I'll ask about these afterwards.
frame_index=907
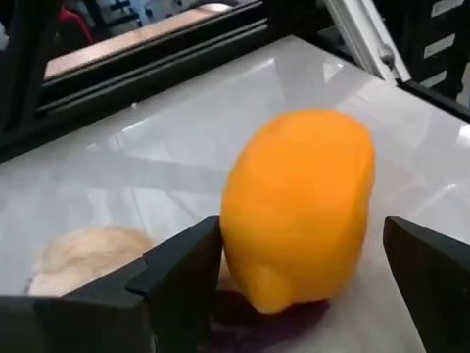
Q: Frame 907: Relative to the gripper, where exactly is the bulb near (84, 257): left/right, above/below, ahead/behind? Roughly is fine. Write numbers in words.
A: Seventy-four millimetres to the left / four millimetres down / eight millimetres back
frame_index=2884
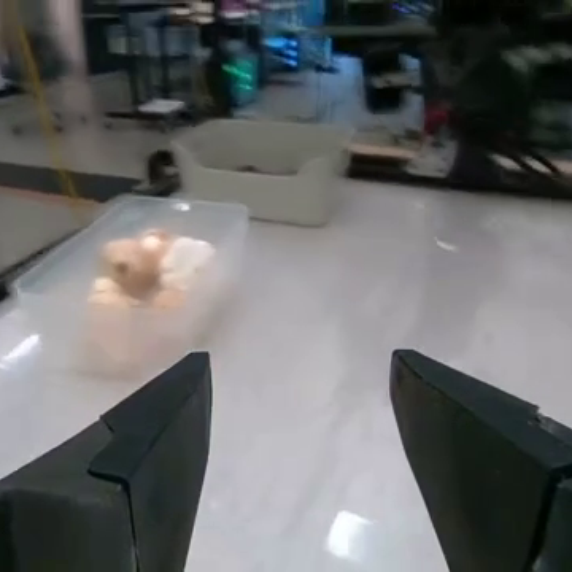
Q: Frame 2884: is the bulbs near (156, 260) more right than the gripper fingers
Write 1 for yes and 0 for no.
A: 0
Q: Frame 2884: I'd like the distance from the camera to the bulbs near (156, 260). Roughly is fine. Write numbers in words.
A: Four hundred forty-three millimetres
